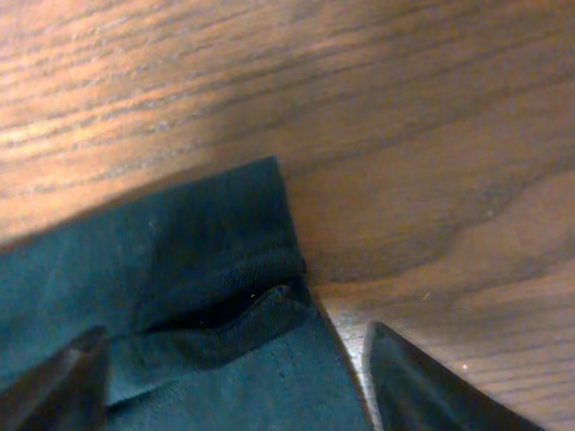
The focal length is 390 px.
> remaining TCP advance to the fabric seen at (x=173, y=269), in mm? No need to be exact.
39
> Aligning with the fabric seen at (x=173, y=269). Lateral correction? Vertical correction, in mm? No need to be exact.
left 21; up 0
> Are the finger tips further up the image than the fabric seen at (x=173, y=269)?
no
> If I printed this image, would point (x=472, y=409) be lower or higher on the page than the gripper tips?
lower
